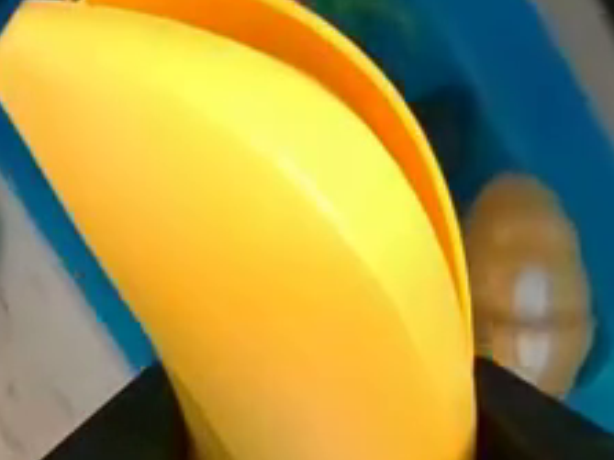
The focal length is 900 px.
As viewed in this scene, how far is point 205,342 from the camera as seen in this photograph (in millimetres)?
79

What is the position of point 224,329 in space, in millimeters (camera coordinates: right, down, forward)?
(-7, 9, 78)

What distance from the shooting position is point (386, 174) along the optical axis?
0.080m

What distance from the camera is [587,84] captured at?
27.6 centimetres

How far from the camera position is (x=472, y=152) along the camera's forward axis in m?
0.271

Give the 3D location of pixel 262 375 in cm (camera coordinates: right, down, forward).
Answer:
(-0.4, 1.3, 7.9)

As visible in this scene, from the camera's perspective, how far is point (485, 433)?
8.9 cm

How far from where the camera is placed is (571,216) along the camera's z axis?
26.9 cm

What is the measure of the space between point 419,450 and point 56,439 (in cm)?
23.1

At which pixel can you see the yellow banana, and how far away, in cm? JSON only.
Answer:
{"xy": [271, 342], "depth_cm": 7.8}

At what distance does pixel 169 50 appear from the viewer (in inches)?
2.85

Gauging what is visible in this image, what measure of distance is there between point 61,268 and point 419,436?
0.217m

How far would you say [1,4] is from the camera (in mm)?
247
